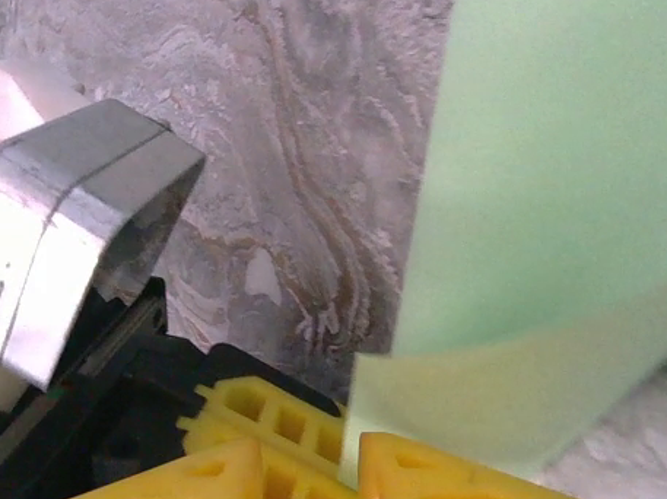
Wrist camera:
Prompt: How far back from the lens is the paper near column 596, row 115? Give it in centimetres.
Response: Roughly 9.3 centimetres.

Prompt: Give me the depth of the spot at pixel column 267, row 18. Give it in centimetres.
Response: Roughly 18.6 centimetres.

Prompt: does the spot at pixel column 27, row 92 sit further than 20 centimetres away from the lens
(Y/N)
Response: N.

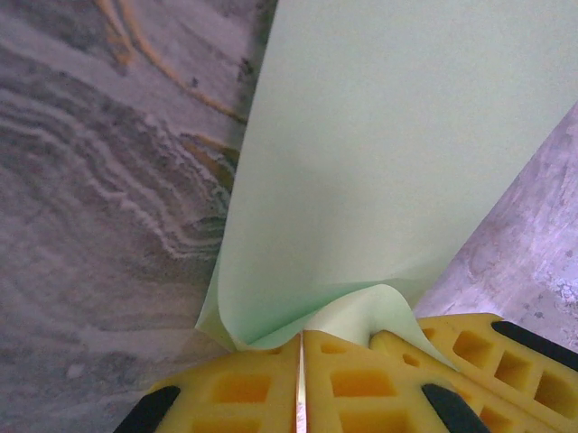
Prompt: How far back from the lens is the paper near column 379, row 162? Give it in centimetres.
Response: Roughly 7.5 centimetres.

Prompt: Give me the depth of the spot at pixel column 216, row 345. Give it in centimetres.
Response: Roughly 7.2 centimetres.

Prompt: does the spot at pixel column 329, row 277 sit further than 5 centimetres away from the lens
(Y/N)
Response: Y.

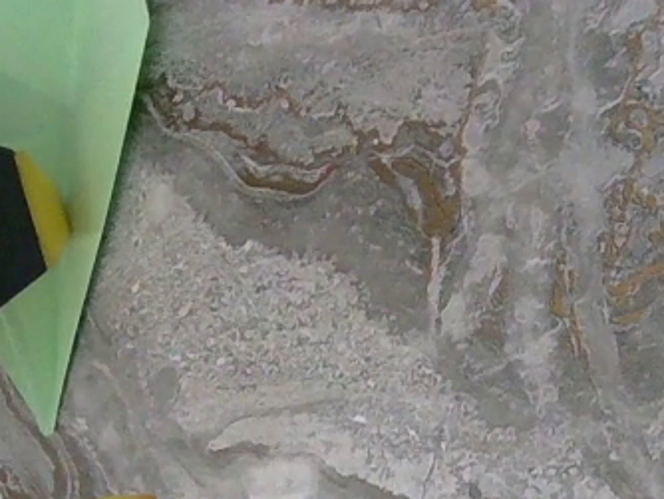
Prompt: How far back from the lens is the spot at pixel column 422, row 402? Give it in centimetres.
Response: Roughly 18.0 centimetres.

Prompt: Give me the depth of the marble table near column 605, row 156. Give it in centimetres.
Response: Roughly 15.8 centimetres.

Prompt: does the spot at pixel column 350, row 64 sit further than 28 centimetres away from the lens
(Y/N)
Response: N.

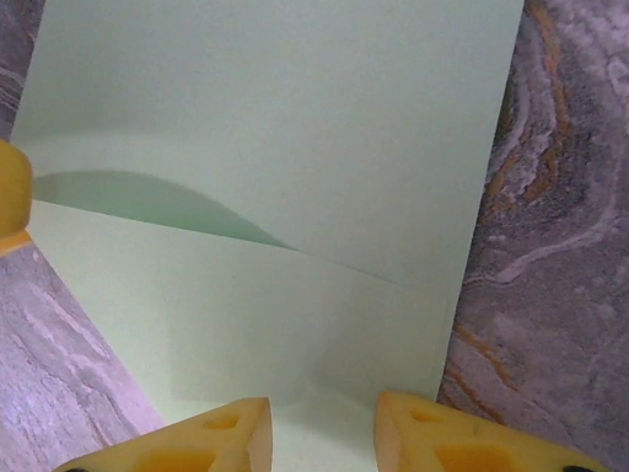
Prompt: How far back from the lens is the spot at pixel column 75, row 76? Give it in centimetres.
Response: Roughly 11.5 centimetres.

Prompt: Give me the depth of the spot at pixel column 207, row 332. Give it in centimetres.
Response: Roughly 10.9 centimetres.

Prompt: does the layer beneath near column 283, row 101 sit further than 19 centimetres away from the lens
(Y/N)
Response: N.

